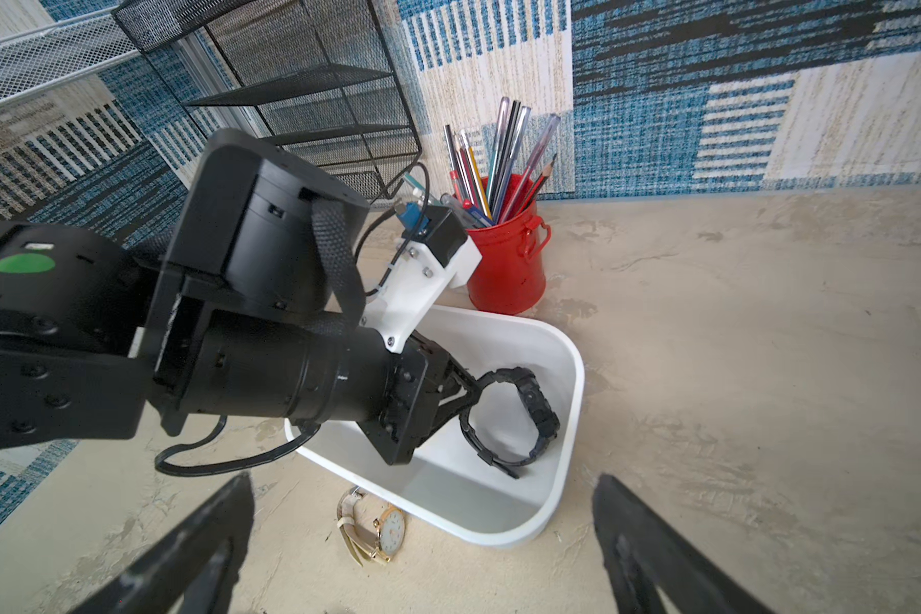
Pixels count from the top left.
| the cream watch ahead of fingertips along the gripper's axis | 10.9 centimeters |
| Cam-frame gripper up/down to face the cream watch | down |
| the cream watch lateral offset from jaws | 4.6 centimeters left |
